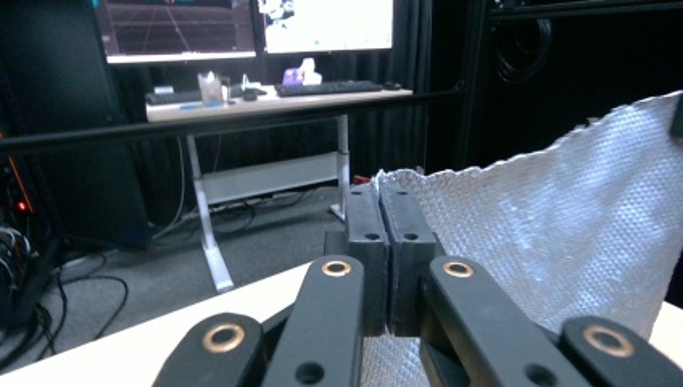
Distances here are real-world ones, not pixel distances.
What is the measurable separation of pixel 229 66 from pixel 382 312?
63.54 inches

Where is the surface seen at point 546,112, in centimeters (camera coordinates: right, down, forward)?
(74.9, -29.9, 126.9)

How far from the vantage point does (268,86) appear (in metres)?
1.55

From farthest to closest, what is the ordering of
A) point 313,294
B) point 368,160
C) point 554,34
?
point 368,160, point 554,34, point 313,294

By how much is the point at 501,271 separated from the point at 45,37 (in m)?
1.63

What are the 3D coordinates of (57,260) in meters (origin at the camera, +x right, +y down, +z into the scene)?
(-1.280, 0.299, 1.559)

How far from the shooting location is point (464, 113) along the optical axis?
140.6 centimetres

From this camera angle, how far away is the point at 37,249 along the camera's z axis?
4.883 feet

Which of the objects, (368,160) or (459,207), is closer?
(459,207)

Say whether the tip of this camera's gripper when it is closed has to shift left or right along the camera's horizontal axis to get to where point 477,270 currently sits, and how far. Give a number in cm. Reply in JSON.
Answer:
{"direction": "right", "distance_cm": 1.8}

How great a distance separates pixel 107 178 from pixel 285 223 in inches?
34.49

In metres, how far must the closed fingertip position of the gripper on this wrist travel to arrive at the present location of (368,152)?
2.37

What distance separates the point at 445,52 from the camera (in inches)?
54.00

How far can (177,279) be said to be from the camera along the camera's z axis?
1.50m

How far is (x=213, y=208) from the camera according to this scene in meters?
2.07

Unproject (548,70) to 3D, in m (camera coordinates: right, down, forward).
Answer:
(0.732, -0.438, 1.229)

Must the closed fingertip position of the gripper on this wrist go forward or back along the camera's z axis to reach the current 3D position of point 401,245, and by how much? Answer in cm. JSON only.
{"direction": "back", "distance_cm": 3.4}

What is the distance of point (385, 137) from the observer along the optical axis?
2.48m

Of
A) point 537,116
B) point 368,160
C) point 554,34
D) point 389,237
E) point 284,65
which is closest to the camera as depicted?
point 389,237

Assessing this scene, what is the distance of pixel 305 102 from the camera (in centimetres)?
122.3

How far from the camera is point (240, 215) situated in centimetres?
203.1

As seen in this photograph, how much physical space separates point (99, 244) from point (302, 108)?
3.863ft

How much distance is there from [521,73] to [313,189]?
142.3 cm

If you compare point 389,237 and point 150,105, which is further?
point 150,105

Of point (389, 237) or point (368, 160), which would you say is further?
point (368, 160)

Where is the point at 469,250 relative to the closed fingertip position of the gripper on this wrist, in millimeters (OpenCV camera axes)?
(54, 21, 60)

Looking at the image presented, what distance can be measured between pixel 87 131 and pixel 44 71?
706 mm
